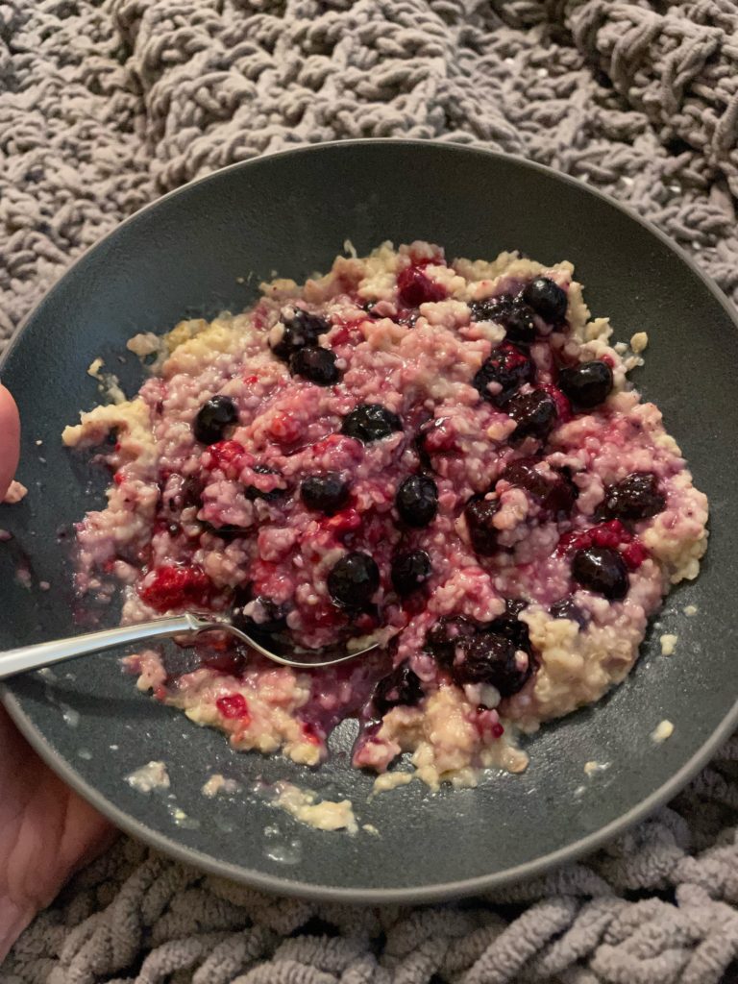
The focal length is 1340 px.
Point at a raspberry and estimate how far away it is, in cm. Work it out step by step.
Pixel: (176, 587)
Edges: (138, 588), (211, 586)
Apparent span = √((211 - 138)² + (588 - 586)²) = 73 px
True span ≈ 2.1 cm
Distance from the camera = focal length × true span / apparent span = 1340 × 2.1 / 73 = 38.5 cm
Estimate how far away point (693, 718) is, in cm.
35.4
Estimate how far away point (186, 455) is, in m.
0.404
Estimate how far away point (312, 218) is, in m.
0.431
